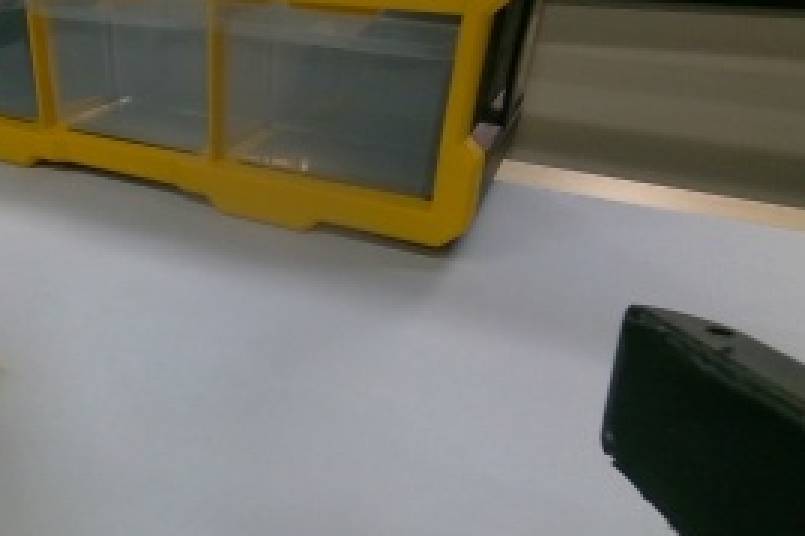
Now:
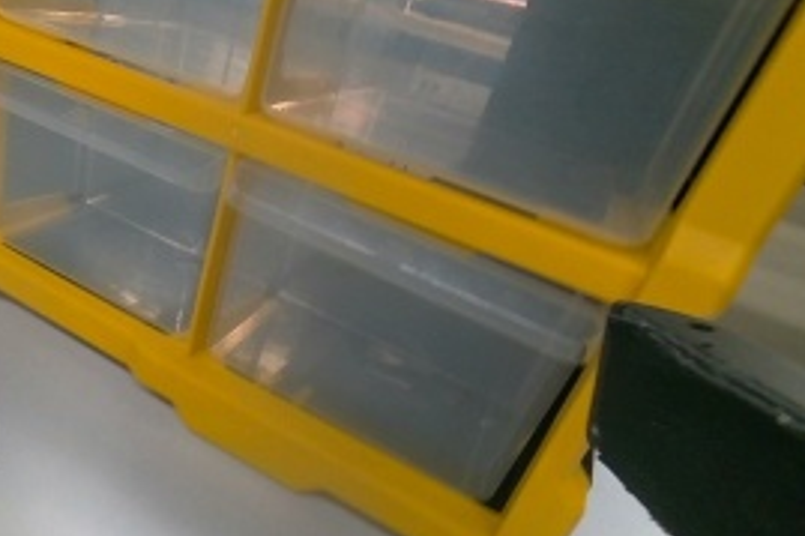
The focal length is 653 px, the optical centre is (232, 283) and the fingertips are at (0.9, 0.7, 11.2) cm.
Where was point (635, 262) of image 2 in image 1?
out of view
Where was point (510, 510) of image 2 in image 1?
[435, 182]
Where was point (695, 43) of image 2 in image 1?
out of view
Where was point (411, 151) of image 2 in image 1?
out of view
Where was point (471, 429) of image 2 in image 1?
[410, 156]
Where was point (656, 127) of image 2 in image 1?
out of view
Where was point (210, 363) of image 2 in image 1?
[230, 163]
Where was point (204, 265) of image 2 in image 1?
[209, 84]
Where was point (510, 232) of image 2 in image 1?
out of view
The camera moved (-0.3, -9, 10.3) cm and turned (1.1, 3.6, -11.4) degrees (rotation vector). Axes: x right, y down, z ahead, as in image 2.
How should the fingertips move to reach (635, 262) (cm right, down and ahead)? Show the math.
Same point in image 1: out of view, so can't triangulate
Estimated depth ≈ 15.9 cm
Right of the camera = (x − centre x) × depth / focal length = (635 − 232) × 15.9 / 653 = 9.8 cm
Down from the camera = (y − centre y) × depth / focal length = (262 − 283) × 15.9 / 653 = -0.5 cm
From the fingertips = (right, down, depth) − fingertips = (9.8, -0.5, 15.9) − (0.9, 0.7, 11.2) = (8.9, -1.2, 4.7) cm
Between the fingers? no
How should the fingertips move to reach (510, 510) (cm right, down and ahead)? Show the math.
Same point in image 1: (435, 182)
Lens distortion: small
Corrected for the turn = (435, 182) rotated by (-1.1, -3.6, 11.4) degrees = (405, 234)
Shift in y = 234 − 510 = -276 px
Pixels from centre = 234 − 283 = -49 px
Depth = (focal length × move down − pixels from centre × move ahead) / shift = (653 × (-9) − (-49) × 10.3) / (-276) = (-5877 − (-504.7)) / (-276) = -5372.3 / (-276) = 19.5 cm
Right of the camera = (x − centre x) × depth / focal length = (510 − 232) × 19.5 / 653 = 8.3 cm
Down from the camera = (y − centre y) × depth / focal length = (510 − 283) × 19.5 / 653 = 6.8 cm
From the fingertips = (right, down, depth) − fingertips = (8.3, 6.8, 19.5) − (0.9, 0.7, 11.2) = (7.4, 6.1, 8.3) cm
Between the fingers? no
